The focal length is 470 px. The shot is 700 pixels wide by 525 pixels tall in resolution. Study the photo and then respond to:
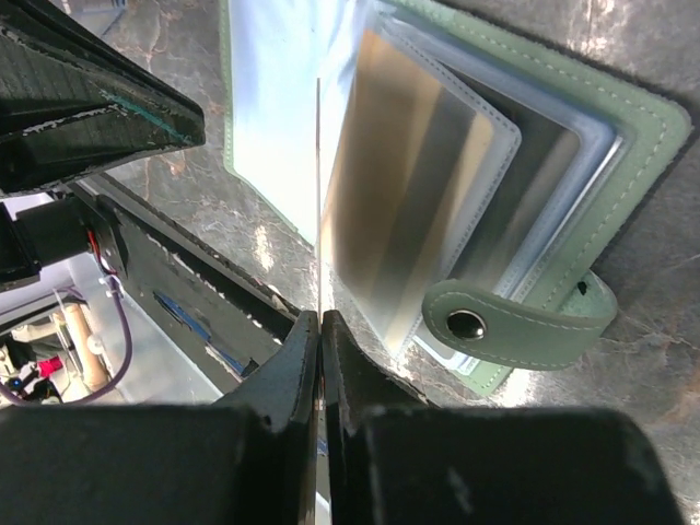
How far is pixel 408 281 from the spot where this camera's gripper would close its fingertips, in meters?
0.04

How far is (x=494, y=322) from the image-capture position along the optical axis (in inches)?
4.35

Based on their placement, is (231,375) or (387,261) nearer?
(387,261)

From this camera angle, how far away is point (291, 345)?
0.355ft

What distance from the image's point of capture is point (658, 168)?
0.10 meters

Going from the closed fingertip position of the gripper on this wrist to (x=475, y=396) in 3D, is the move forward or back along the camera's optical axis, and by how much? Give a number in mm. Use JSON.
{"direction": "forward", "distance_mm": 21}

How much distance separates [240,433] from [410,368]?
16.6cm

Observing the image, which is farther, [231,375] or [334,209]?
[231,375]

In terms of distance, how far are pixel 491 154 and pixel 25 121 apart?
0.16 m

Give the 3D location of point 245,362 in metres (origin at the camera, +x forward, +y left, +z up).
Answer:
(0.326, 0.073, -0.070)

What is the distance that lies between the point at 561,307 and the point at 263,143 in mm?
136

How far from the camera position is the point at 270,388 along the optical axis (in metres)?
0.08

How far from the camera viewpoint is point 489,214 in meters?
0.14

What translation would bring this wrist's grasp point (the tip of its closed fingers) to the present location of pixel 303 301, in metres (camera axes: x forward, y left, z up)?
(0.086, 0.014, -0.002)

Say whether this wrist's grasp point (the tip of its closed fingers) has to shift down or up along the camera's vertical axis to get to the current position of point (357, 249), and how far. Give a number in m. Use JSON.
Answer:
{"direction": "up", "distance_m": 0.022}

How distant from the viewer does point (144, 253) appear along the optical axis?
0.40 m

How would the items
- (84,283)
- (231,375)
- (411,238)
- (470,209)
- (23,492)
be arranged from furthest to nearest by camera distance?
(84,283) → (231,375) → (411,238) → (470,209) → (23,492)

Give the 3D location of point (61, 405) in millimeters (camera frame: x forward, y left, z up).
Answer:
(33, 21, -10)

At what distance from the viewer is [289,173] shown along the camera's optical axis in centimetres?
19.8

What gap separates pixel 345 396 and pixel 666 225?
0.08 metres

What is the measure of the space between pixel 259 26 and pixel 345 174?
0.214ft

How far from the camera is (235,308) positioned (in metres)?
0.30

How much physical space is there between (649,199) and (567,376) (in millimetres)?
57

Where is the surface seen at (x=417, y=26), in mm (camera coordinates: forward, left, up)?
(129, -18, 64)

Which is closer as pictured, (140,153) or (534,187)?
(534,187)

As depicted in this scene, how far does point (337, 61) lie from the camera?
15.4 centimetres

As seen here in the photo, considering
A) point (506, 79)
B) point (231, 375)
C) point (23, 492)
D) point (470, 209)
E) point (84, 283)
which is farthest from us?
point (84, 283)
